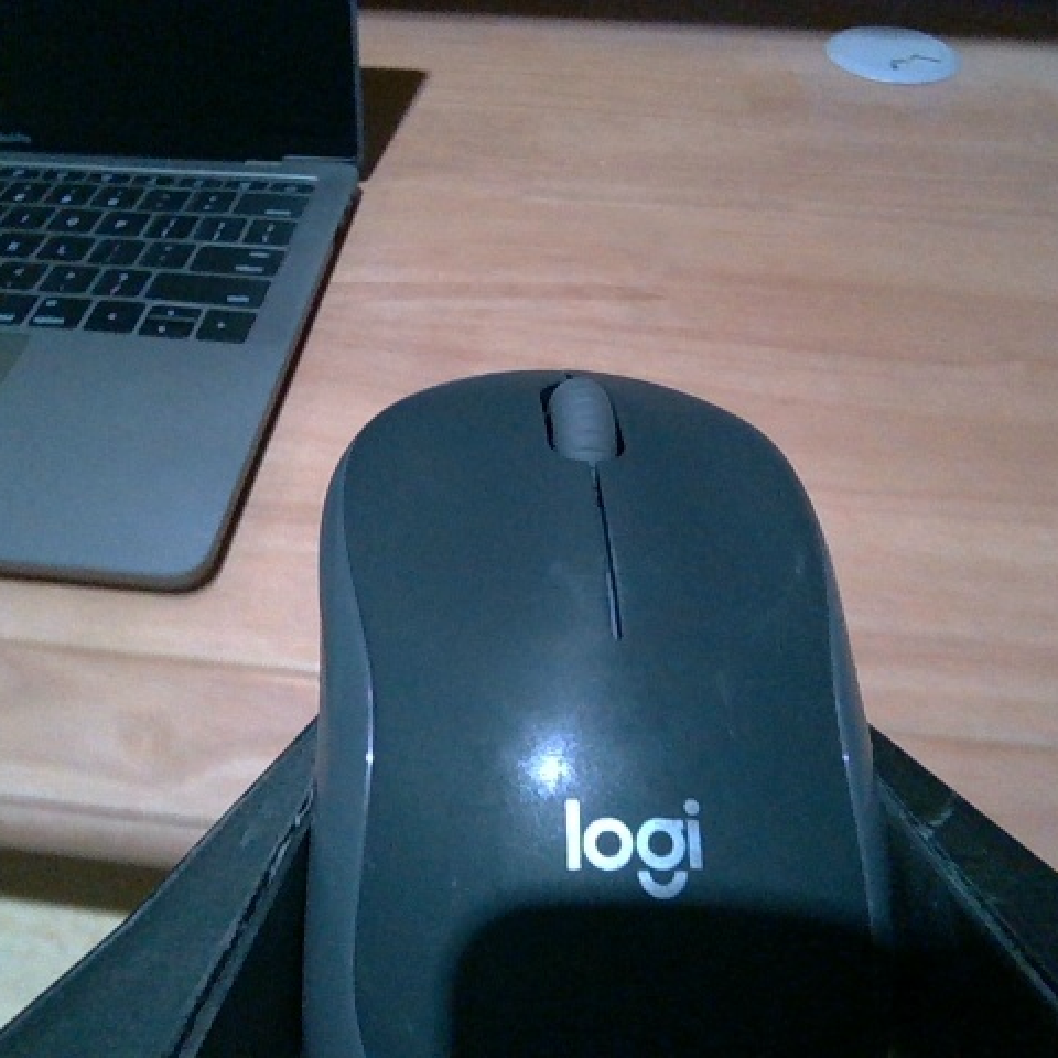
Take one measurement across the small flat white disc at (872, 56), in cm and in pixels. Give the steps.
Real size ≈ 6.8 cm
Edge pixels: (827, 56), (957, 56)
Size in pixels = 957 - 827 = 130 px
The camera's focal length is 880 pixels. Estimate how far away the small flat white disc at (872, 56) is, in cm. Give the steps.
Distance from the camera = focal length · real size / size in pixels = 880 · 6.8 / 130 = 46.0 cm
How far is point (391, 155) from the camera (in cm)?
37.4
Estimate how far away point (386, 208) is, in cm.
34.7
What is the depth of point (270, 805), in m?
0.079
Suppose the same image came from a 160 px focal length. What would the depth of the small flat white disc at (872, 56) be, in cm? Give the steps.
Distance from the camera = focal length · real size / size in pixels = 160 · 6.8 / 130 = 8.4 cm
